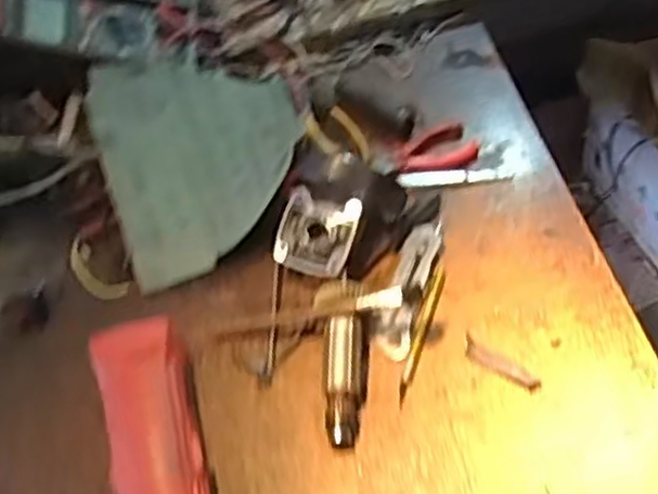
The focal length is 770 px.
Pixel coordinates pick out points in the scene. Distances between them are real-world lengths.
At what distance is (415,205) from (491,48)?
0.26 metres

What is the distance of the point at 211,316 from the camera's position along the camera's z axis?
27.68 inches

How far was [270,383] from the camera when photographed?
2.148 ft

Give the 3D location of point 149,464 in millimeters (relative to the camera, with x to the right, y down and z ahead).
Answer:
(-124, 153, 557)

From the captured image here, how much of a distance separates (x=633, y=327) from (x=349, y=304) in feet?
0.79

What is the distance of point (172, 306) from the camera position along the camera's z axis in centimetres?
72.7

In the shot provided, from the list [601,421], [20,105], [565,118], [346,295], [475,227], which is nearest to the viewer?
[601,421]

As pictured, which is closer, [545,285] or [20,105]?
[545,285]

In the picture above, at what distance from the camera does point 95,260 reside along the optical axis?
2.518ft

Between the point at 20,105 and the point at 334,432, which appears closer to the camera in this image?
the point at 334,432

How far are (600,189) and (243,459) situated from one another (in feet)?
4.03

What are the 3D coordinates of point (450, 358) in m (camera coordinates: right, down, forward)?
(0.102, 0.094, 0.634)

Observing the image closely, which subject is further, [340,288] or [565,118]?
[565,118]

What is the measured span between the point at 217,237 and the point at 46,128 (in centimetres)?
22.9

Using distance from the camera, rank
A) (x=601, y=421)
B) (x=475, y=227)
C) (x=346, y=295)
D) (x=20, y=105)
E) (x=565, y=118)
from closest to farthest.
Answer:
1. (x=601, y=421)
2. (x=346, y=295)
3. (x=475, y=227)
4. (x=20, y=105)
5. (x=565, y=118)

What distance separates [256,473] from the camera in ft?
1.98

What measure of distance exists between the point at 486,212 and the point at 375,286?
0.425ft

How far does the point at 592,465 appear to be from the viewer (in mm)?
558

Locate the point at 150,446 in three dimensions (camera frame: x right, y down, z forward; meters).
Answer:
(-0.125, 0.143, 0.567)

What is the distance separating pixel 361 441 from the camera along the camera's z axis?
0.60m

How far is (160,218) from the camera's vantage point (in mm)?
762

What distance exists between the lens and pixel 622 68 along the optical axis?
136.8 cm

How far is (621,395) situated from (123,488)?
379 millimetres
